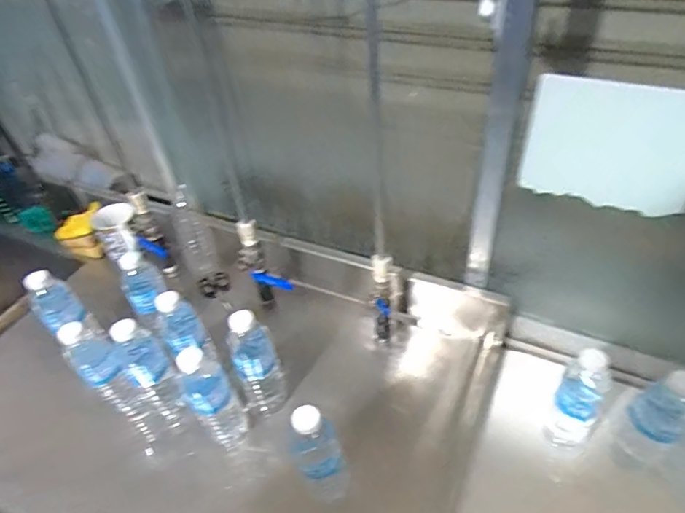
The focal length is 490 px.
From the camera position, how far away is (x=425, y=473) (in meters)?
0.704

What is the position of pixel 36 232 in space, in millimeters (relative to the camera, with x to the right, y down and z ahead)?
(-739, -57, 1184)

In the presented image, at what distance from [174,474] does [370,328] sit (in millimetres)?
389

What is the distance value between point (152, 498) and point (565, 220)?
741mm

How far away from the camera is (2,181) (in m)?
1.093

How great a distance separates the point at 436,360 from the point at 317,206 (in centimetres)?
40.3

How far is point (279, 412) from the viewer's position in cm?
78.8

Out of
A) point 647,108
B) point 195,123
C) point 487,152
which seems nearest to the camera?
point 647,108

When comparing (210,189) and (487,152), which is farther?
(210,189)

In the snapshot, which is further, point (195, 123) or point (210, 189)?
point (195, 123)

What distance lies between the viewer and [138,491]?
28.16 inches

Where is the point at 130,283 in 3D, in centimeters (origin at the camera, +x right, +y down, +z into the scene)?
(-35.5, 4.5, 82.3)

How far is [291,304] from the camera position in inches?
37.89

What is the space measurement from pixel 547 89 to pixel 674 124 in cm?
14.2

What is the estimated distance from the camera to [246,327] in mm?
671

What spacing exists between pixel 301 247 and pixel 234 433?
369 millimetres

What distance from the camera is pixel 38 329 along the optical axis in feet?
2.987

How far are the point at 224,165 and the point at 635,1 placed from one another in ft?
2.457

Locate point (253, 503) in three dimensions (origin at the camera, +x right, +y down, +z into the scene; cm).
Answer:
(-12.5, 34.7, 68.8)

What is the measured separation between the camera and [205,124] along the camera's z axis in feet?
4.346

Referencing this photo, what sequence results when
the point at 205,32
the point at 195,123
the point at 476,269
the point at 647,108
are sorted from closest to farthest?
the point at 647,108, the point at 476,269, the point at 205,32, the point at 195,123

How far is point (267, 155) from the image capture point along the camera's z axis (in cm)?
97.0

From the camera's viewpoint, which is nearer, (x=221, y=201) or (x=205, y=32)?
(x=205, y=32)
